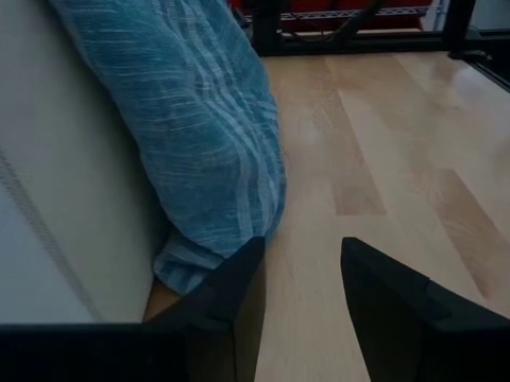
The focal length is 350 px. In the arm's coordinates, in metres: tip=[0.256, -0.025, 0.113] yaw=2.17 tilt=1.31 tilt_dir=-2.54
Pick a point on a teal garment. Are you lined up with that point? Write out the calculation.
Teal garment: at (170, 56)
Going straight down, the gripper lands: below the image
Offset right in the image ~ -0.064 m
Offset up in the image ~ 0.108 m
Image right, in the arm's axes = (cos(yaw), sin(yaw)) = (cos(2.17), sin(2.17)) = (-0.564, 0.826)
Image up, in the arm's axes = (-sin(yaw), cos(yaw)) = (-0.826, -0.564)
Move = offset right * image right + offset up * image up = -0.064 * (-0.564, 0.826) + 0.108 * (-0.826, -0.564) = (-0.053, -0.114) m
Target = tip + move = (0.256, -0.025) + (-0.053, -0.114) = (0.203, -0.139) m
Length of the move = sqrt((-0.053)**2 + (-0.114)**2) = 0.126 m
Lined up (within 0.02 m)? 0.126 >= 0.02, so no
